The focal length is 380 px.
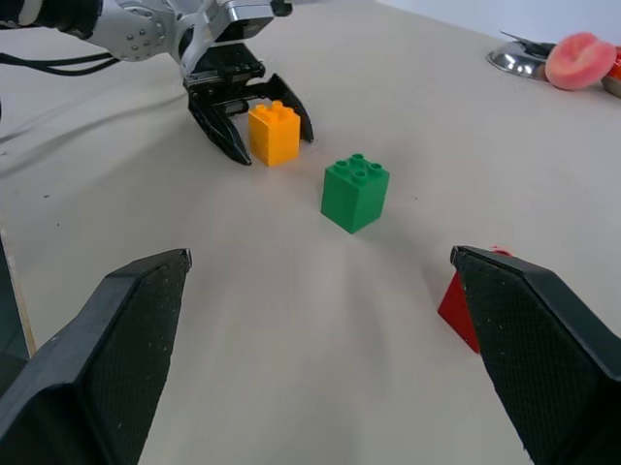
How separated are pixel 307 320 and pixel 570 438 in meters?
0.16

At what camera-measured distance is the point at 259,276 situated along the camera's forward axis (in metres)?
0.24

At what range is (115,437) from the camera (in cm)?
6.1

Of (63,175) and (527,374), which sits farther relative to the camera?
(63,175)

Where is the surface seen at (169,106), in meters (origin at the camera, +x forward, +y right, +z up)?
(0.416, -0.148, 0.136)

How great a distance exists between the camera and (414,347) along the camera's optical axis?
205 millimetres

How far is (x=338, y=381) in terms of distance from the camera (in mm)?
189

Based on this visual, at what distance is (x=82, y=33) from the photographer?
1.019 feet

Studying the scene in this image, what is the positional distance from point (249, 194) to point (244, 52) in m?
0.14

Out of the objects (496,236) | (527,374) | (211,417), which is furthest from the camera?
(496,236)

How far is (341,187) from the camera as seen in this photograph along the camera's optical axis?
10.03 inches

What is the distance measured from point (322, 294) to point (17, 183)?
255 mm

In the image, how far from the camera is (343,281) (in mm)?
239

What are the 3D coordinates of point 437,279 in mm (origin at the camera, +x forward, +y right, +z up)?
(243, 84, -31)

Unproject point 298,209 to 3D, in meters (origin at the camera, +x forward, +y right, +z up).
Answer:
(0.292, -0.005, 0.016)

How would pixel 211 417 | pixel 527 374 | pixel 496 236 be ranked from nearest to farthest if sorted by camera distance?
pixel 527 374
pixel 211 417
pixel 496 236

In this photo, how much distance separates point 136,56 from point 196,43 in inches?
2.66

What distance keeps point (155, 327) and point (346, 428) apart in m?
0.13

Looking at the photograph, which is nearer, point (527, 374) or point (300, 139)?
point (527, 374)

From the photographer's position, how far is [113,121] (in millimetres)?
384

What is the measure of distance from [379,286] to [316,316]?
0.152ft

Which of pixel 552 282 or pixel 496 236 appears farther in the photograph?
pixel 496 236

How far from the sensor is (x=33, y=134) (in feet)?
1.17
